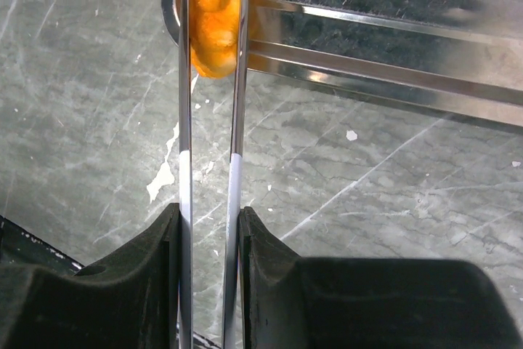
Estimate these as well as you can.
would 6.7 cm of forward travel leave the gripper short of the silver metal tray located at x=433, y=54
Answer:
Yes
What's the sideways correction so the jaws line up with the silver metal tray? Answer in centimeters. No need to be exact. Positive means right.
Answer:
13
